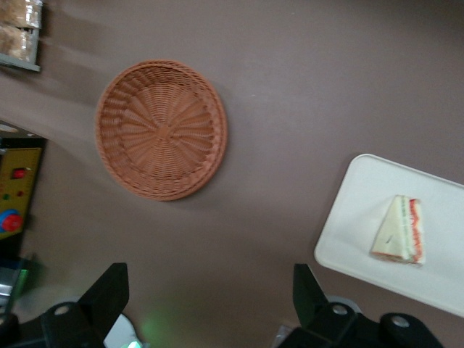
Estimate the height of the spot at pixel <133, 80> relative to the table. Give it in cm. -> 3.5
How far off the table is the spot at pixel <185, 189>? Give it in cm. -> 5.0
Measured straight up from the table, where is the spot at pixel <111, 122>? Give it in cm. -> 2.7
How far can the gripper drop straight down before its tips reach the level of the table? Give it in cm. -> 47.2
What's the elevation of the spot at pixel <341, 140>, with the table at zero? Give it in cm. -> 0.0
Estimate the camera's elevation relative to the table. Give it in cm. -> 62.5
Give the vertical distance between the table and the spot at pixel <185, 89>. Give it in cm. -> 1.6
